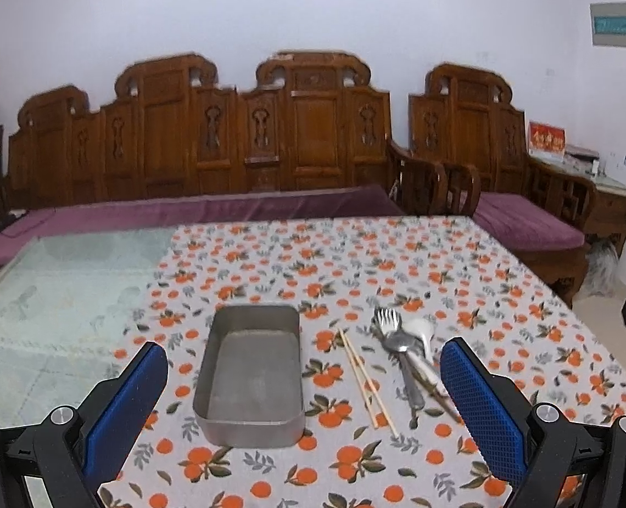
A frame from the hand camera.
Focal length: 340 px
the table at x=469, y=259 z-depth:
72.3 centimeters
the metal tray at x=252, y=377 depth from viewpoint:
42.7 centimeters
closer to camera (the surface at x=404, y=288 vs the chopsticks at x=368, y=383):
The chopsticks at x=368, y=383
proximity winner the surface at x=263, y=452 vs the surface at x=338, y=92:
The surface at x=263, y=452
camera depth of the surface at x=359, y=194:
143.2 centimeters
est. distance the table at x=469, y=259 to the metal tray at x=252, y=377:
55.4 centimeters
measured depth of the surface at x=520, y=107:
147.6 centimeters
